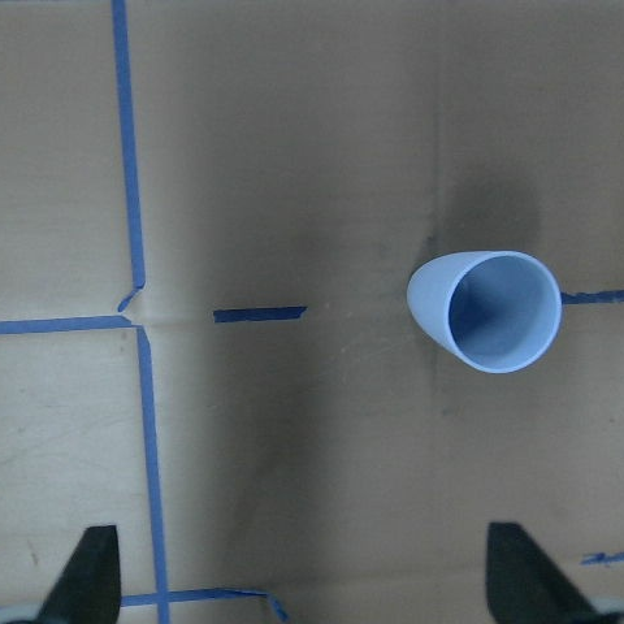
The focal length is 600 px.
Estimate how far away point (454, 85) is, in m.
0.458
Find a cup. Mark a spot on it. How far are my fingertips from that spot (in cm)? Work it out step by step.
Where the fingertips would meet: pixel (306, 530), depth ≈ 16.0 cm
Cup: pixel (488, 306), depth ≈ 46.4 cm
Forward = object depth - fingertip depth = 46.4 - 16.0 = 30.4 cm
Right of the fingertips ≈ 16.3 cm
Down from the fingertips ≈ -6.2 cm
Straight-line distance = √(forward² + right² + down²) = √(30.4² + 16.3² + (-6.2)²) = 35.0 cm
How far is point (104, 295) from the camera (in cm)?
46.0
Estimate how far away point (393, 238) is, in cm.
47.3
